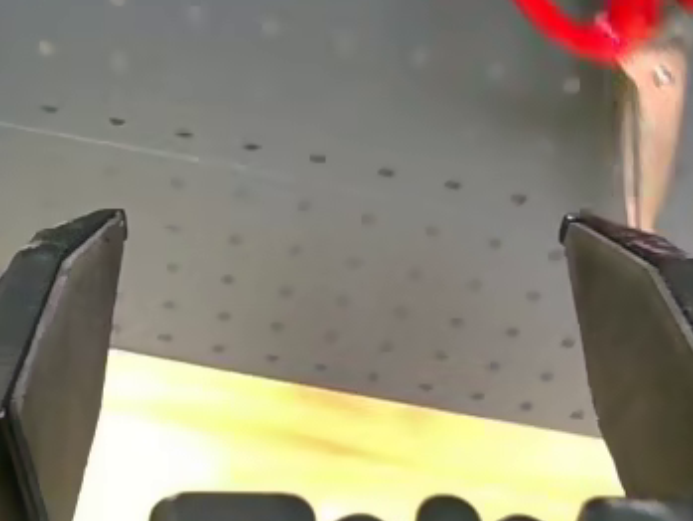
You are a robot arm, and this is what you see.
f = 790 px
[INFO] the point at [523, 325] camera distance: 333mm.
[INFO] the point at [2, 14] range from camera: 239mm.
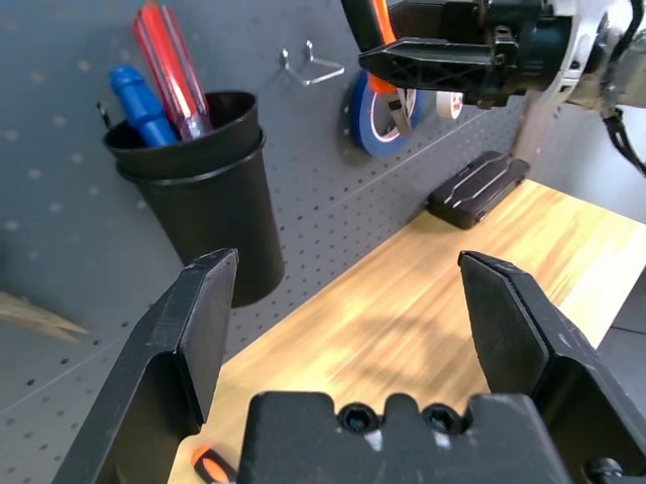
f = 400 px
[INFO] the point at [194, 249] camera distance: 227mm.
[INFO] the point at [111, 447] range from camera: 61mm.
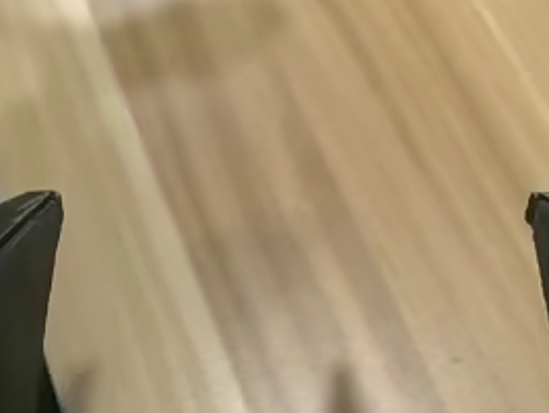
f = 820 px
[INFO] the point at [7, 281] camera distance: 101mm.
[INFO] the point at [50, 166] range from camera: 279mm.
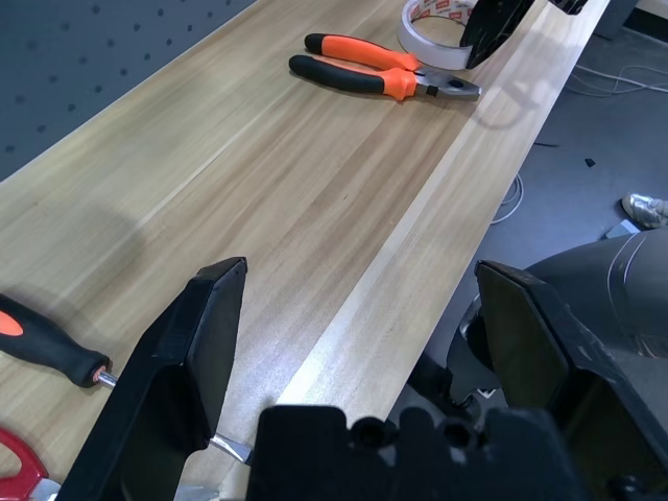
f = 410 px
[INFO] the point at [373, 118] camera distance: 322mm.
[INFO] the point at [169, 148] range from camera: 295mm.
